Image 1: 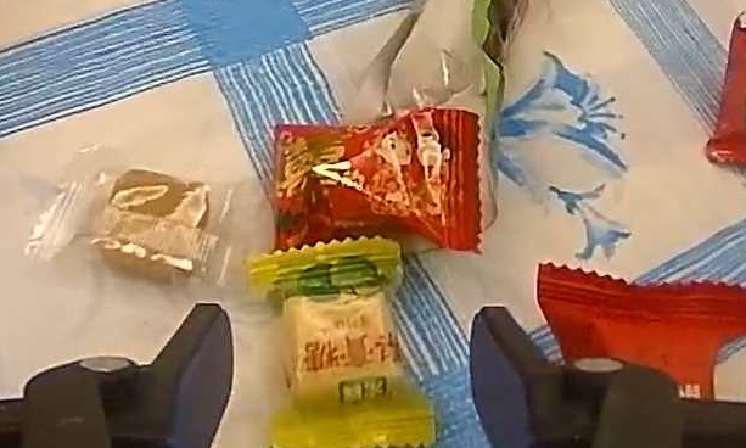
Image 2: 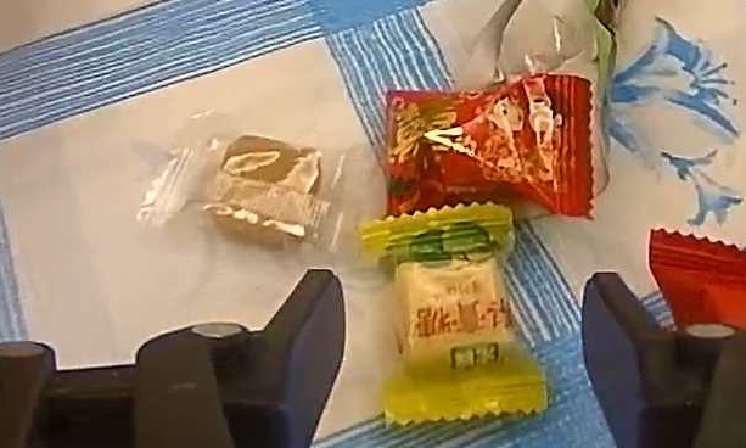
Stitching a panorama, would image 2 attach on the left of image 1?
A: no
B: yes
B
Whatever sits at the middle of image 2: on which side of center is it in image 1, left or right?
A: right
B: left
B
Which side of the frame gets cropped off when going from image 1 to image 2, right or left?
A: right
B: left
A
